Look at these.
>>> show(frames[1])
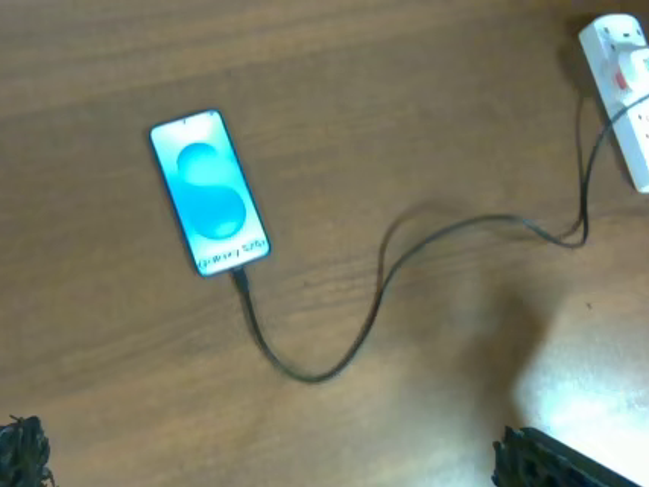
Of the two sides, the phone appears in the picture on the left.
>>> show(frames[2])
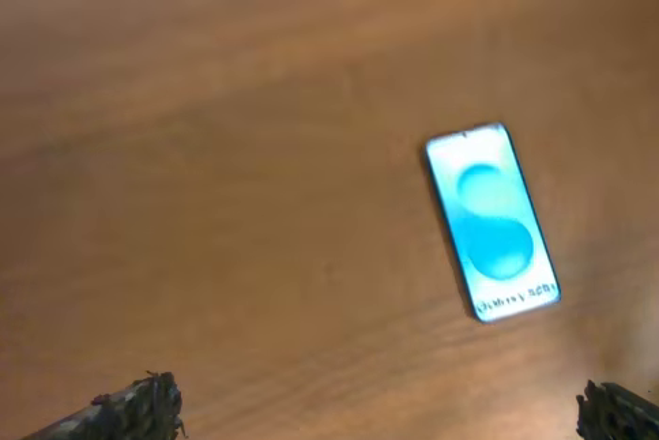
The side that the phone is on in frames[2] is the right.
